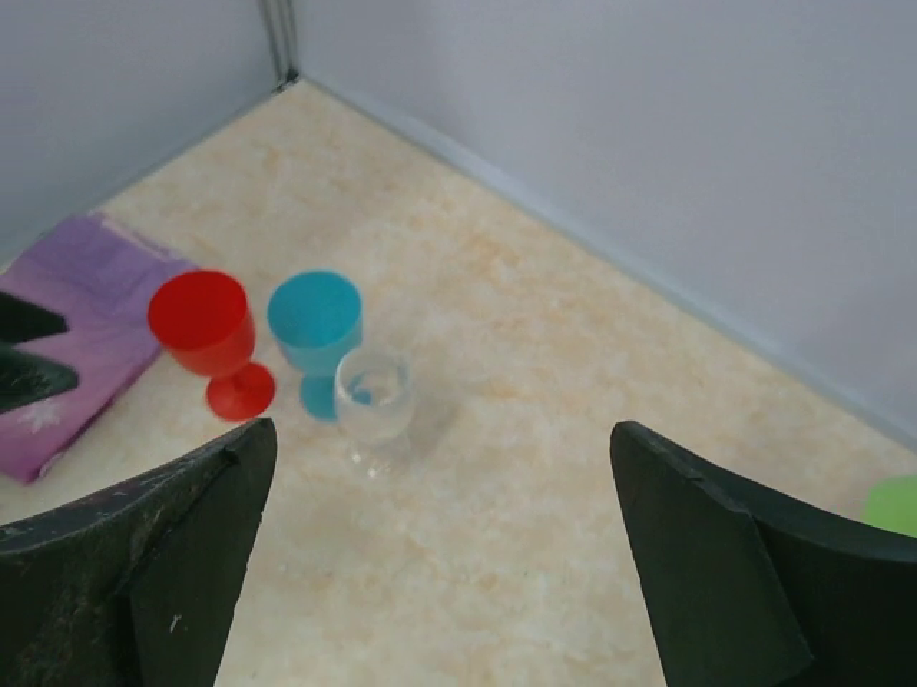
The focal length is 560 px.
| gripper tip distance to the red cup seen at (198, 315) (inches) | 17 |
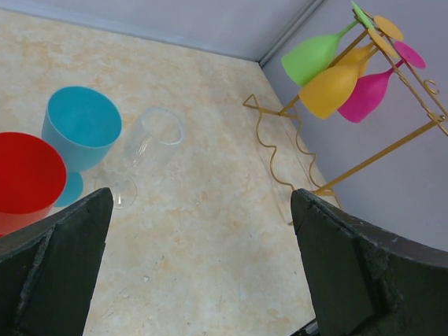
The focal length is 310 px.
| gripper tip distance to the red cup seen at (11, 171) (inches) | 10 |
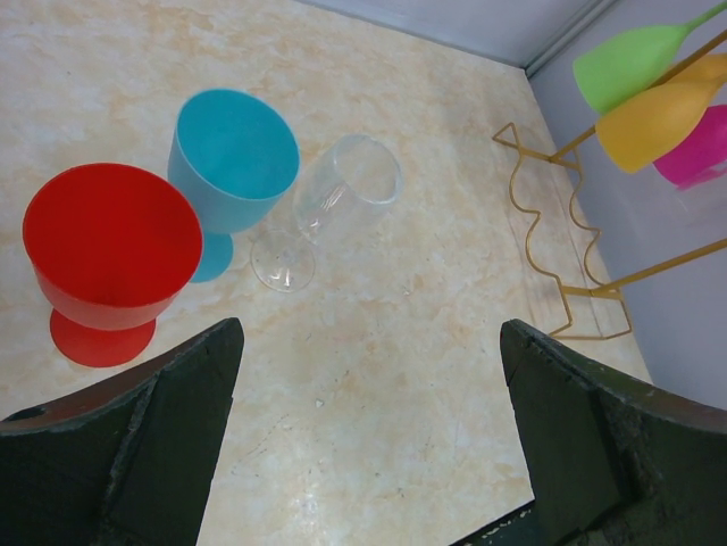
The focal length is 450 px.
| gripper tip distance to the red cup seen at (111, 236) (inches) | 8 |
